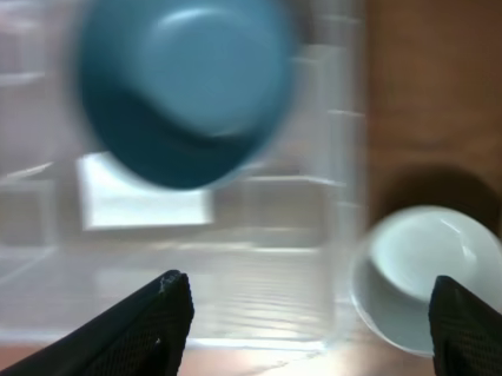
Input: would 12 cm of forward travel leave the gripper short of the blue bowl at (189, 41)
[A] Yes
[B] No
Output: A
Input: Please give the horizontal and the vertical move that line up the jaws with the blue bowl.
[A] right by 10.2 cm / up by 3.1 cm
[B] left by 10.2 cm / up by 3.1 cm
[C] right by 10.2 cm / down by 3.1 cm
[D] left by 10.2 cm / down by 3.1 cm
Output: B
